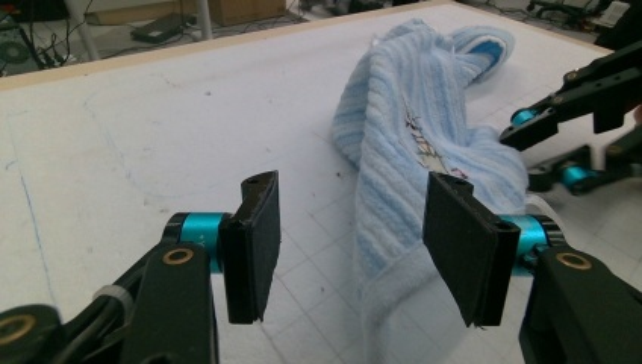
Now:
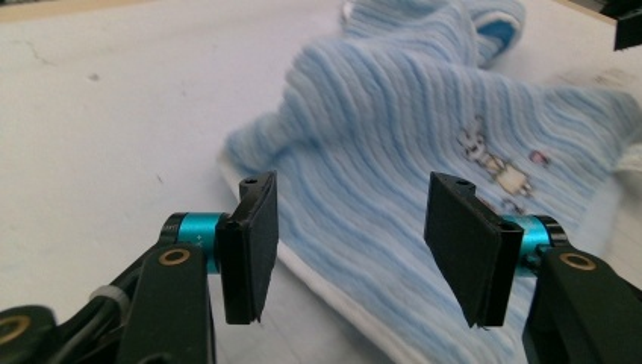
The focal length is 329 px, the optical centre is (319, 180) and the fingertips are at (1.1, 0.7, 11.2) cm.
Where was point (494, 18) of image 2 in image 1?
[485, 40]
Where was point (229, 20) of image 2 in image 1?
[289, 55]
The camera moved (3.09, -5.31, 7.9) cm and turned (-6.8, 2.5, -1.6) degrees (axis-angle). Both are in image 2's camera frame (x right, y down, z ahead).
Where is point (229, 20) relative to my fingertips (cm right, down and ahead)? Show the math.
In image 1: (289, 55)
Lens distortion: small
With the camera's turn undone = (289, 55) rotated by (6.8, -2.5, 1.6) degrees = (277, 6)
Disparity in x = 277 − 229 = 48 px
Pixels from centre = 277 − 319 = -42 px
Depth = (focal length × move right − pixels from centre × move ahead) / disparity = (329 × 3.09 − (-42) × 7.9) / 48 = (1016.61 − (-331.8)) / 48 = 1348.41 / 48 = 28.1 cm
Right of the camera ≈ -7.8 cm
Down from the camera ≈ -13.8 cm
From the fingertips = (right, down, depth) − fingertips = (-7.8, -13.8, 28.1) − (1.1, 0.7, 11.2) = (-8.9, -14.5, 16.9) cm
Is that point where the fingertips would close? no
